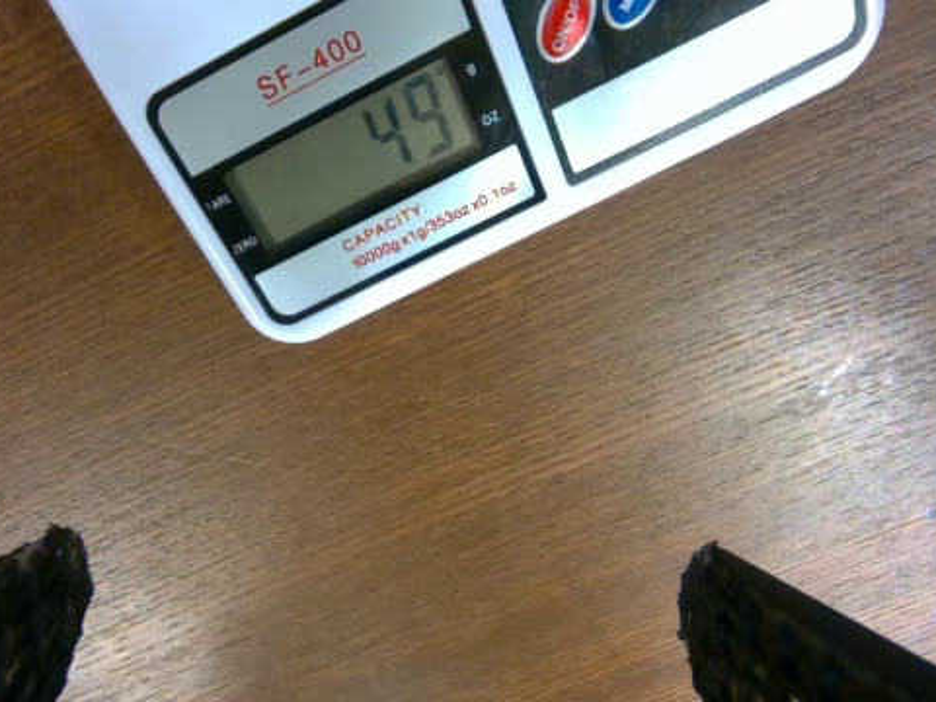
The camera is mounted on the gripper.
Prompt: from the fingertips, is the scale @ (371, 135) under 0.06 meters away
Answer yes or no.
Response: No.

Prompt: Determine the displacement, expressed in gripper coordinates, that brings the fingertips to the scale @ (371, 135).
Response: 0.005 meters left, then 0.055 meters up, then 0.069 meters forward.

